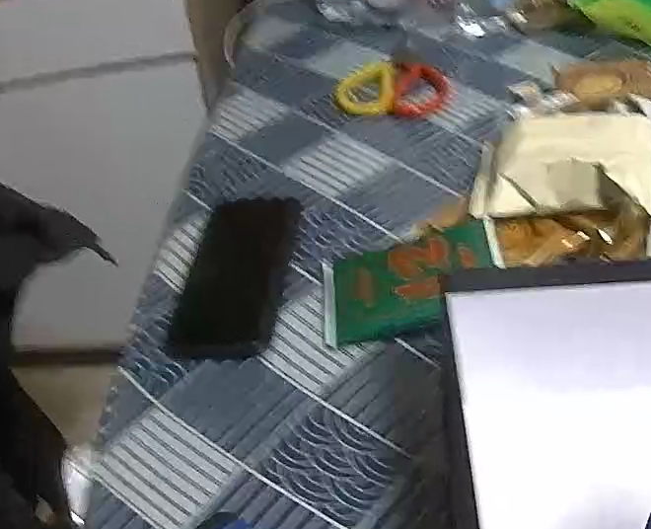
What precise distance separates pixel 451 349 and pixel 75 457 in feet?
1.523

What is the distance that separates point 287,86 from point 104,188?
0.478 meters

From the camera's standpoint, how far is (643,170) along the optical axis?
1.544 feet

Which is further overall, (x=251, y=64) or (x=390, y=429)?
(x=251, y=64)

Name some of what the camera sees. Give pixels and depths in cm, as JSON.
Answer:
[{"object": "beige envelope", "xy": [571, 156], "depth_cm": 47.9}, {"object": "green packet", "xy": [403, 284], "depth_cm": 48.4}, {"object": "black phone", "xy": [236, 274], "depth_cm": 53.6}]

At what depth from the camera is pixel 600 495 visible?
374 millimetres

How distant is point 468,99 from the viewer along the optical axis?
702 millimetres

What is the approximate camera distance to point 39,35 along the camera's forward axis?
94.3cm

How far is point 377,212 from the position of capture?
58.7 centimetres

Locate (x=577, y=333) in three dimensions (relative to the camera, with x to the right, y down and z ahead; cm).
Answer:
(13.7, 3.7, 38.5)

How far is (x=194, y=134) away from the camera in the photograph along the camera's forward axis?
1043mm

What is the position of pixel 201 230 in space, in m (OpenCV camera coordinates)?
(-0.098, -0.028, 0.579)

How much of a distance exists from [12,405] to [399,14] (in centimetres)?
61.1

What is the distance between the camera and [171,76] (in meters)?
0.979

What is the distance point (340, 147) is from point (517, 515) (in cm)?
38.6

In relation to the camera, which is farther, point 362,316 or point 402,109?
point 402,109

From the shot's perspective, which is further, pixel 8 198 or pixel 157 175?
pixel 157 175

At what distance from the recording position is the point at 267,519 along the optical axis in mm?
399
